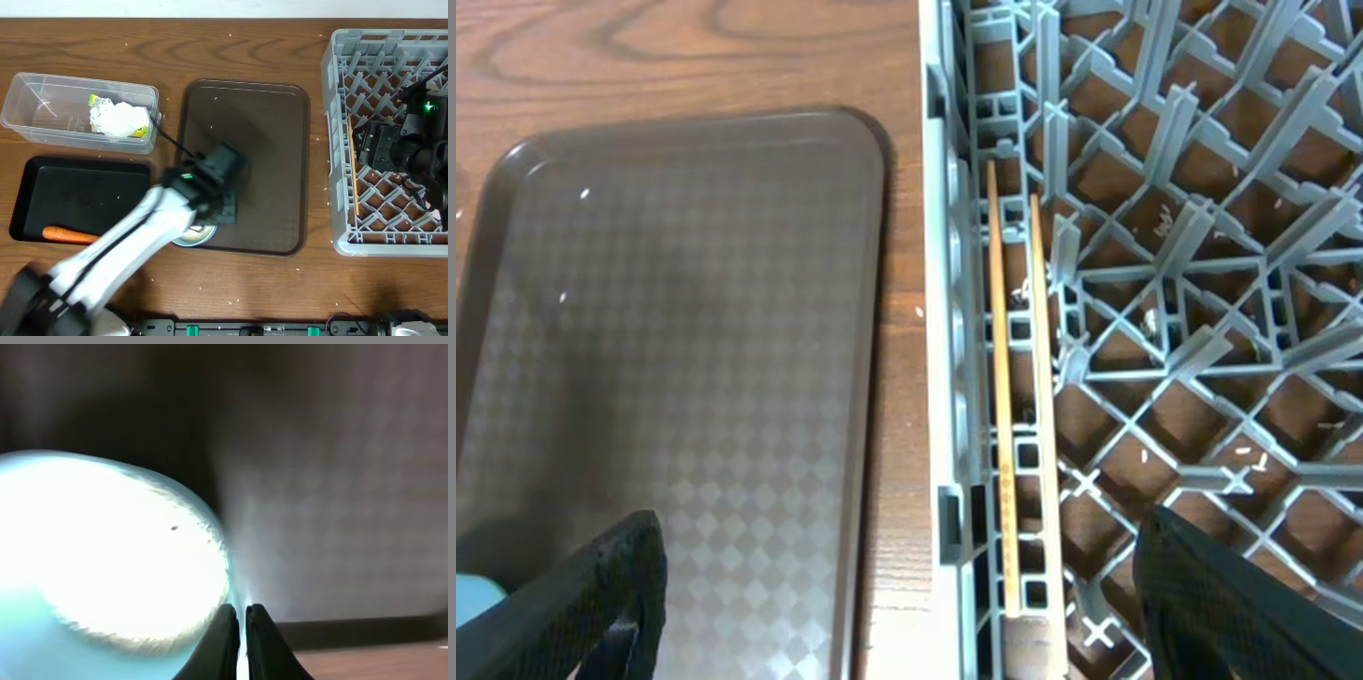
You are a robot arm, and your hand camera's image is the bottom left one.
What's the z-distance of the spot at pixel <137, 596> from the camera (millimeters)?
The depth is 156mm.
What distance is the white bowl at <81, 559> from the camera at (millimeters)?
149mm or so.
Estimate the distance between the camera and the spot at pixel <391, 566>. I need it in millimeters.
182mm or so.
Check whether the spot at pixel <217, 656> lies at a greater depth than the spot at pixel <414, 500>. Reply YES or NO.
NO
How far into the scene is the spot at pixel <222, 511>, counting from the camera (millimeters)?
Looks like 163mm.
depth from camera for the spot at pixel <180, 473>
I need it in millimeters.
Roughly 155mm.
